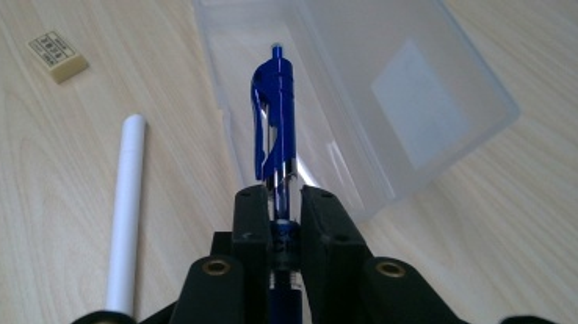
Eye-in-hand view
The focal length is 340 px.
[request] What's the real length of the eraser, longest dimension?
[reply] about 0.032 m
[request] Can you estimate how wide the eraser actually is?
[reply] about 0.021 m
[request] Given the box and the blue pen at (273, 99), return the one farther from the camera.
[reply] the box
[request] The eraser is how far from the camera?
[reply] about 0.213 m
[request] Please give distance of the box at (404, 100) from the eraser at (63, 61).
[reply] about 0.202 m
